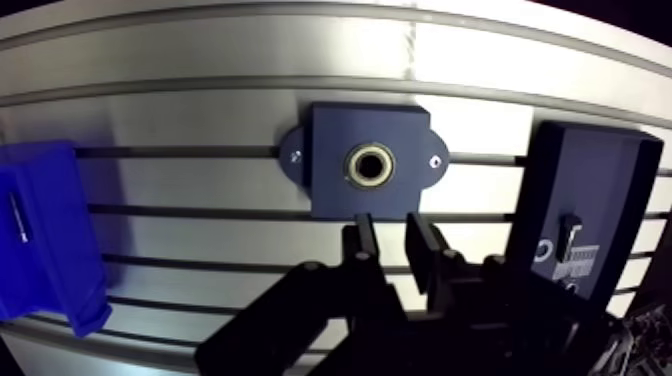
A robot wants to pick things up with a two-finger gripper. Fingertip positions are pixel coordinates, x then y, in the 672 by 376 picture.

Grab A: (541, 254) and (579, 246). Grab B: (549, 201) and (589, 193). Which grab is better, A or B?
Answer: A

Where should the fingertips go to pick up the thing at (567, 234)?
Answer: [[549, 239], [578, 237]]

